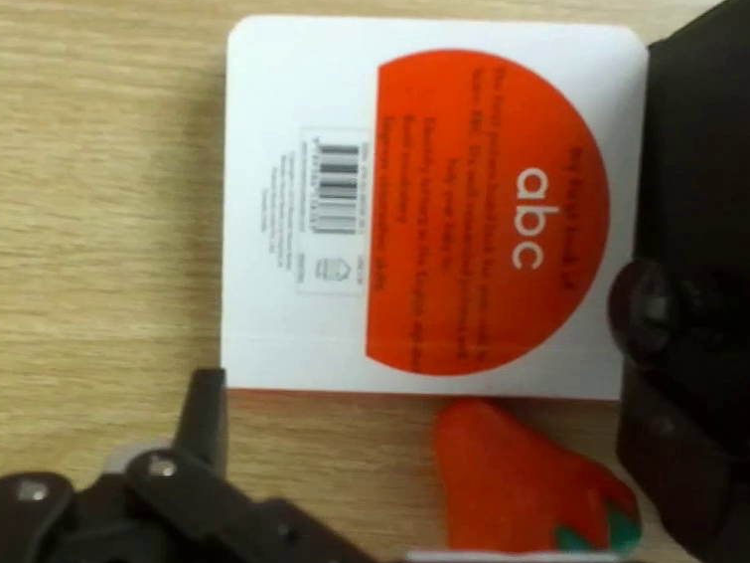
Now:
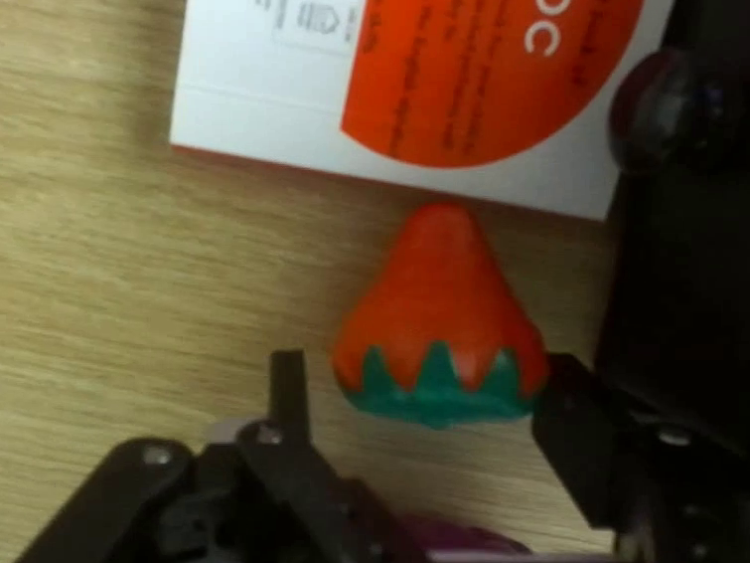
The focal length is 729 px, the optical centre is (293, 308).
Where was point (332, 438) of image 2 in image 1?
out of view
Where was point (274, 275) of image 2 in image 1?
[327, 483]
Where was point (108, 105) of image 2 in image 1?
[166, 357]
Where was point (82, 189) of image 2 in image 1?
[151, 431]
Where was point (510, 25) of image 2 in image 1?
[497, 249]
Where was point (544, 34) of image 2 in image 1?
[529, 252]
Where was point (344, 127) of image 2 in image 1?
[369, 353]
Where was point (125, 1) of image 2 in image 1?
[171, 272]
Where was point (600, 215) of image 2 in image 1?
[615, 396]
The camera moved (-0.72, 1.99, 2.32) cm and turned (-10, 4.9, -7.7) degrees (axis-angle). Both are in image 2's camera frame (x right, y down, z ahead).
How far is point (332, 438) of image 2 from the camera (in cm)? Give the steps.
Match in image 1: out of view, so can't triangulate
Estimated depth ≈ 18.6 cm
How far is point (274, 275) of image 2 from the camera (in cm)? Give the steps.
Match in image 1: (327, 483)
Lens distortion: small
Without the rotation = (327, 483) rotated by (10, -4.9, 7.7) degrees = (250, 352)
Disparity in y = 352 − 275 = 77 px
Pixels from centre = 352 − 308 = 44 px
Depth = (focal length × move down − pixels from centre × move ahead) ÷ disparity = (729 × 1.99 − 44 × 2.32) ÷ 77 = (1450.71 − 102.08) ÷ 77 = 1348.63 ÷ 77 = 17.5 cm
